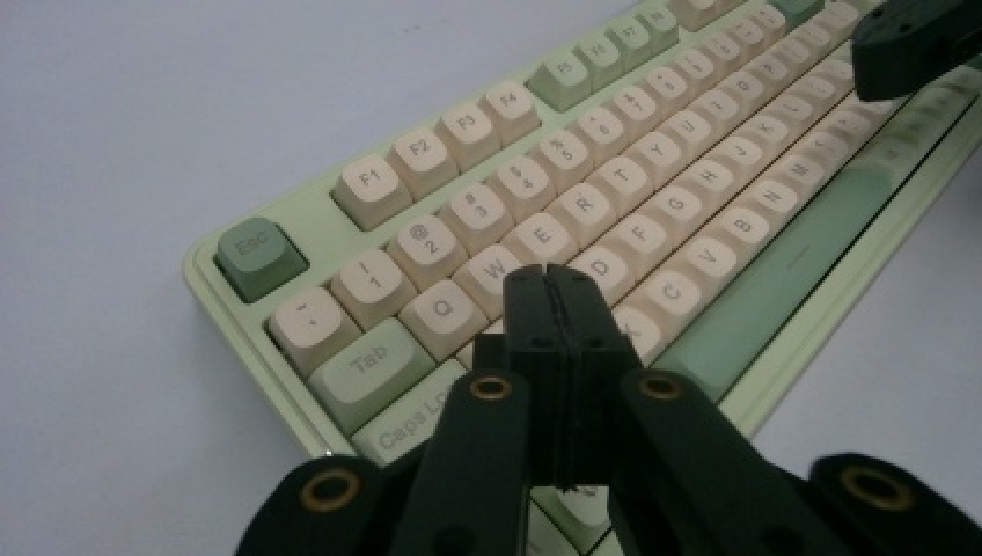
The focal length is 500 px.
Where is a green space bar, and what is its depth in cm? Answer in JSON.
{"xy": [721, 341], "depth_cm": 13.5}
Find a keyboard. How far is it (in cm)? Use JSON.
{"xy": [677, 161], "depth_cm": 17.0}
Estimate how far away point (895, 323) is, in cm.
17.4
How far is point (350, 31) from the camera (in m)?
0.25
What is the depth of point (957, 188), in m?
0.21
